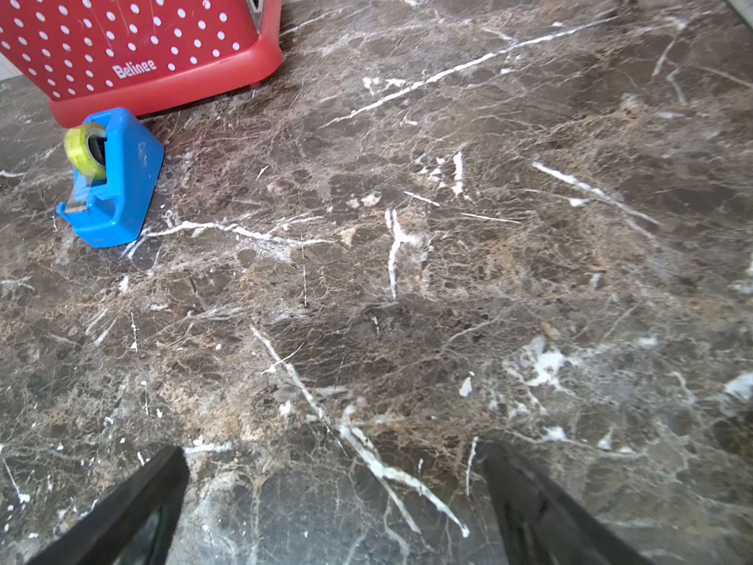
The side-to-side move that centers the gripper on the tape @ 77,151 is 22.6 cm to the left.
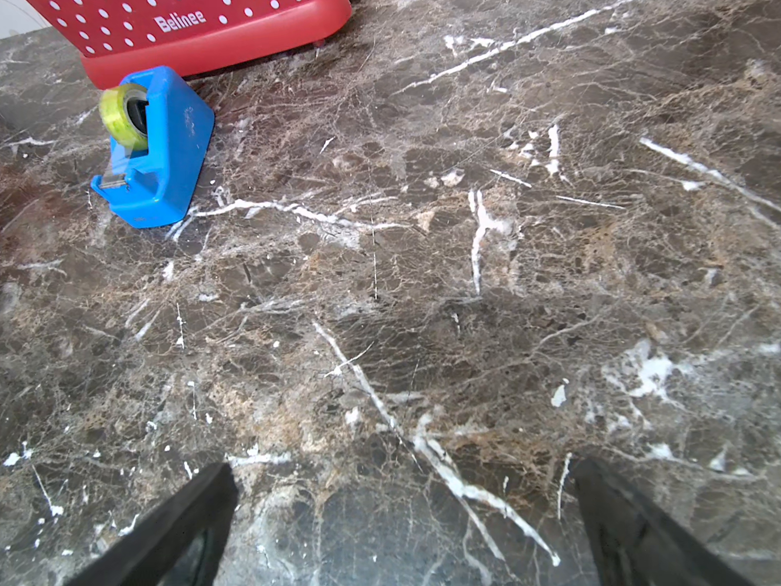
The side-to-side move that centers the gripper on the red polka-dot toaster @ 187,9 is 18.7 cm to the left.
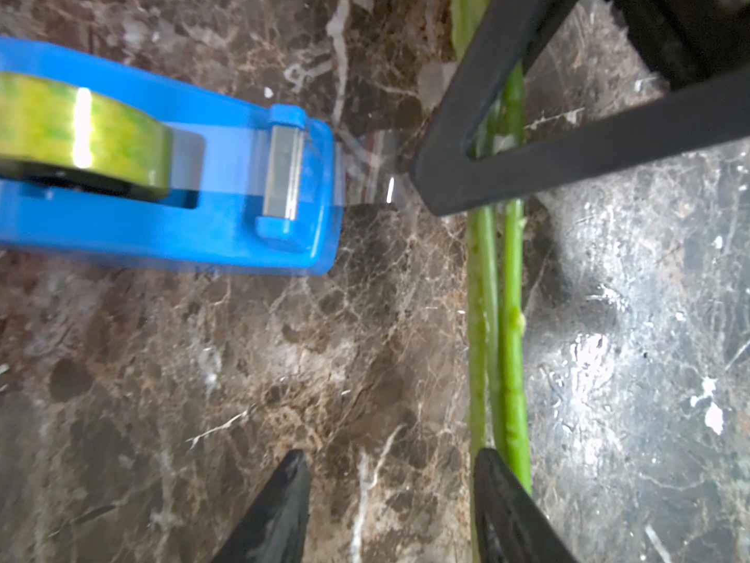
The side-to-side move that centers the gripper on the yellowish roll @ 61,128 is 8.0 cm to the left.
